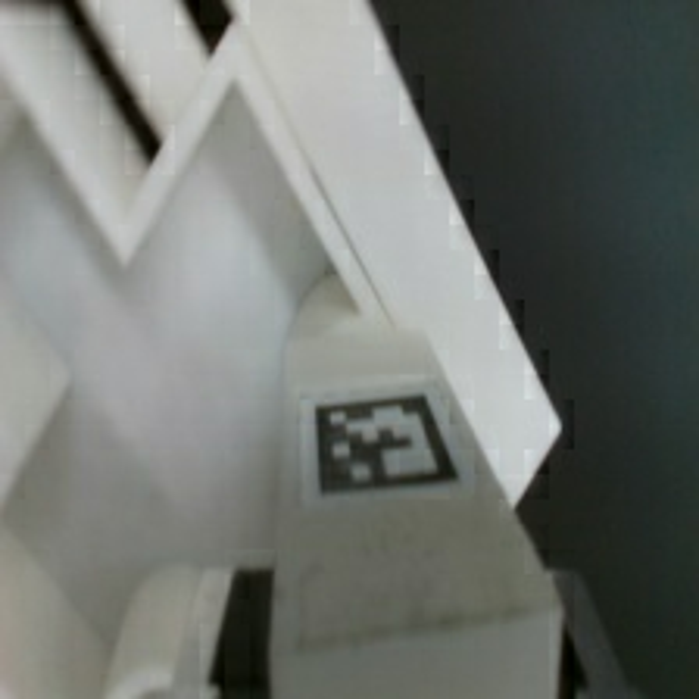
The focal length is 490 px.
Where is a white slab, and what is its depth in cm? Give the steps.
Location: (329, 63)
Endpoints: (360, 261), (459, 215)
Size in the image = sqrt((459 - 360)**2 + (261 - 215)**2) = 109 px
Physical size ~ 2.3 cm
Depth = focal length * physical size / size in the image = 490 * 2.3 / 109 = 10.3 cm
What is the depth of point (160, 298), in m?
0.13
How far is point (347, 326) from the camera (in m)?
0.11
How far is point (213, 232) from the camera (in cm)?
13.0
